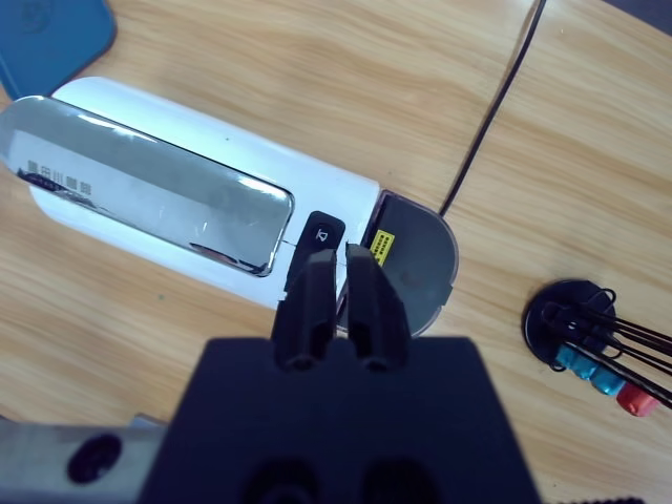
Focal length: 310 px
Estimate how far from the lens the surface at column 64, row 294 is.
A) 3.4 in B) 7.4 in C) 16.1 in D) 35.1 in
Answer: C) 16.1 in
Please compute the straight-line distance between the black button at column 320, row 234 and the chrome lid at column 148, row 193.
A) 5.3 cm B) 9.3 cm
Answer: B) 9.3 cm
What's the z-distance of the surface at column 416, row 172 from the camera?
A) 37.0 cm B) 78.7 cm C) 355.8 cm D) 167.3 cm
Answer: A) 37.0 cm
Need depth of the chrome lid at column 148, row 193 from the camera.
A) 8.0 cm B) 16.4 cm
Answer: B) 16.4 cm
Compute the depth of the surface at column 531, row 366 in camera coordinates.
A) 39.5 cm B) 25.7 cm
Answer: A) 39.5 cm
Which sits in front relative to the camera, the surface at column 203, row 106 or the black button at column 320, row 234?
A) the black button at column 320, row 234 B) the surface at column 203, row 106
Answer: A) the black button at column 320, row 234
